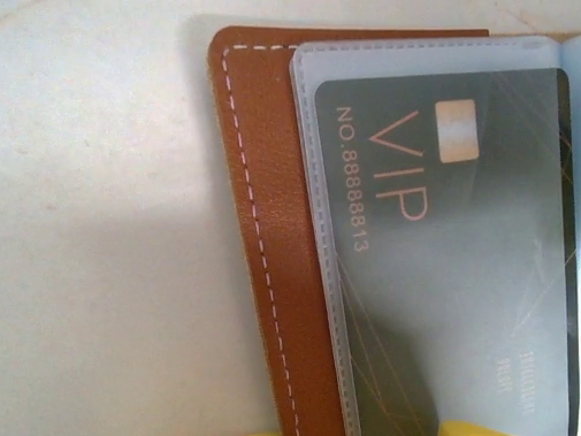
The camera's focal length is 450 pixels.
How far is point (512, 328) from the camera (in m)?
0.10
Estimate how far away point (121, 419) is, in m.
0.08
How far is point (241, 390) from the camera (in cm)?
8.3
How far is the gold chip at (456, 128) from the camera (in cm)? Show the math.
Physical span ≈ 1.1 cm
Endpoints: (454, 100), (459, 162)
Apparent span = √((459 - 454)² + (162 - 100)²) = 62 px
Depth = focal length · physical span / apparent span = 450 · 1.1 / 62 = 8.0 cm
